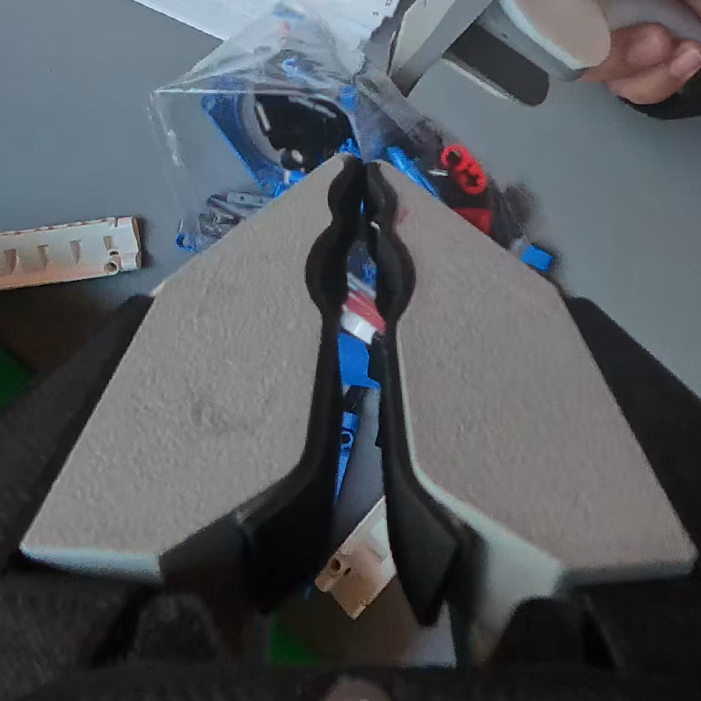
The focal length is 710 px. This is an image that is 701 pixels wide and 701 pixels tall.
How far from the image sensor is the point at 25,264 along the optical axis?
33.4 cm

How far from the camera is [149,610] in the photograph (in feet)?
0.215

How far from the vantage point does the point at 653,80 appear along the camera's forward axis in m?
0.250

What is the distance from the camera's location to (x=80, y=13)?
32.7cm

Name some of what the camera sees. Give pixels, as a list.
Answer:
- clear plastic bag [279,91]

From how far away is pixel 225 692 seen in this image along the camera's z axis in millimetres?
57

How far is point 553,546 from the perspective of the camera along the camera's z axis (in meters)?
0.069

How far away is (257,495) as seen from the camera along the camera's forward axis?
0.073 m
